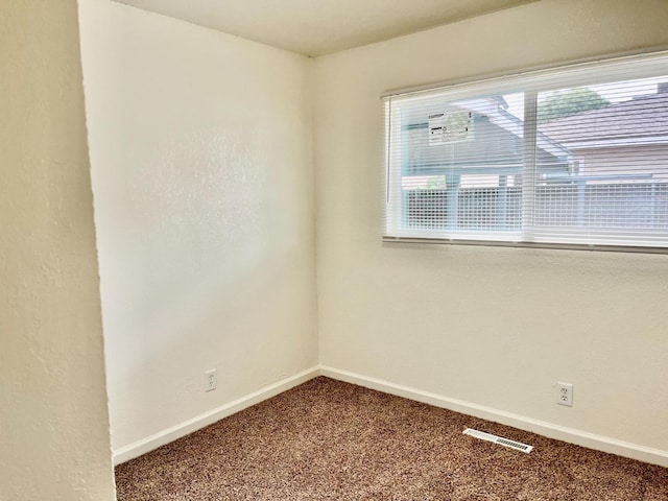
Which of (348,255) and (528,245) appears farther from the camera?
(348,255)

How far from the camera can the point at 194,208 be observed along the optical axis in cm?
272

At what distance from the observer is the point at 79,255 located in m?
0.79

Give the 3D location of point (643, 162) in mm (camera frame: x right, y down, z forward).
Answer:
(1450, -413, 2254)

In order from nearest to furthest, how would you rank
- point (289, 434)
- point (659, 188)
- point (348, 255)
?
1. point (659, 188)
2. point (289, 434)
3. point (348, 255)

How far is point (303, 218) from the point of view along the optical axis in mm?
3418

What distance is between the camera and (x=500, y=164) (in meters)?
2.68

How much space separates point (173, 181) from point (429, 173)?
1.50 meters

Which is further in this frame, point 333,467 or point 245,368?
point 245,368

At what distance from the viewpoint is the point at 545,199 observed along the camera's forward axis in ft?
8.32

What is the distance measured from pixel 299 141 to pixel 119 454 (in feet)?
7.14

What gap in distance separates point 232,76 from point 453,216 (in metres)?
1.56

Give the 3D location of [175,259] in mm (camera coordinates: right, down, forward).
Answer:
(-874, 49, 2658)

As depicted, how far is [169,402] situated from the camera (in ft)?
8.73

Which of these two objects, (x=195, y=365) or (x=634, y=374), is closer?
(x=634, y=374)

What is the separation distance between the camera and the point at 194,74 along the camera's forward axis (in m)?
2.67

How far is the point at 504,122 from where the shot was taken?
264cm

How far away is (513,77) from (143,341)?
2.40 m

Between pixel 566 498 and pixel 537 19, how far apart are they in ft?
7.51

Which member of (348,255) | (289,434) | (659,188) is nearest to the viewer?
(659,188)

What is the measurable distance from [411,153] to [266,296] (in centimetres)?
132

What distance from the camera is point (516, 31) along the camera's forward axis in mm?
2539

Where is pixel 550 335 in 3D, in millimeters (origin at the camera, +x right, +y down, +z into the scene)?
(1160, 456, 2576)
